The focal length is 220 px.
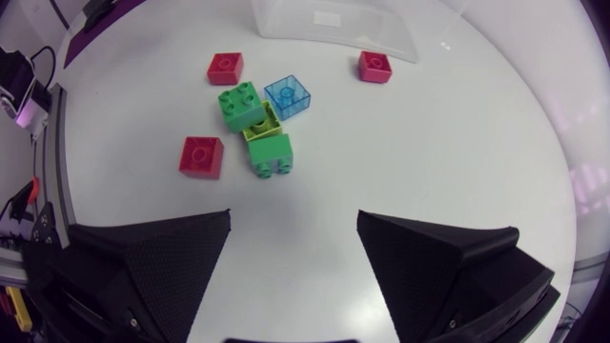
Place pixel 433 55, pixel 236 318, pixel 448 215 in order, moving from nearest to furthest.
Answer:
pixel 236 318 < pixel 448 215 < pixel 433 55

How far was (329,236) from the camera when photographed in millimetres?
168

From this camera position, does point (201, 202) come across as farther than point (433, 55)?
No

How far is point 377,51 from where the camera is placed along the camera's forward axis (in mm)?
250

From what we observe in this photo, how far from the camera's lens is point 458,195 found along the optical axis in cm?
18.3

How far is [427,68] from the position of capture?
24.7cm

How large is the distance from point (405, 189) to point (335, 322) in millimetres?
135

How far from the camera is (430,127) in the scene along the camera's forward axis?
0.211 metres

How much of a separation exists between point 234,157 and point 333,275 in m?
0.133

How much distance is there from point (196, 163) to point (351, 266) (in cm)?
15.4

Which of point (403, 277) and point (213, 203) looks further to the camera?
point (213, 203)

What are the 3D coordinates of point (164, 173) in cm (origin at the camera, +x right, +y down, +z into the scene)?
(-12.8, 1.3, 18.2)

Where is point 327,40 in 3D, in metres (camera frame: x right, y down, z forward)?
(0.041, -0.157, 0.252)

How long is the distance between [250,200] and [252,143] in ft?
0.162

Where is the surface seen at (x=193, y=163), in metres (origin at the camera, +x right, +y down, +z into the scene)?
(-0.090, 0.003, 0.174)

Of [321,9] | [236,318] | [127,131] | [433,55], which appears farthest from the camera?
[321,9]

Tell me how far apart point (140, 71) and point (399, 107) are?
0.345m

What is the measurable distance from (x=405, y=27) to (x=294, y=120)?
0.911 ft

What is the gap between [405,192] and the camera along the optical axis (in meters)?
0.183

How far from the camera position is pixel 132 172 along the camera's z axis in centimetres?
18.1

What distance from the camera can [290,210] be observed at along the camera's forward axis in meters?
0.176

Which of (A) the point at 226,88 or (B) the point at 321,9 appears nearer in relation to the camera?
(A) the point at 226,88

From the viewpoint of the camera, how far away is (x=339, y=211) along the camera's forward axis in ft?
0.577
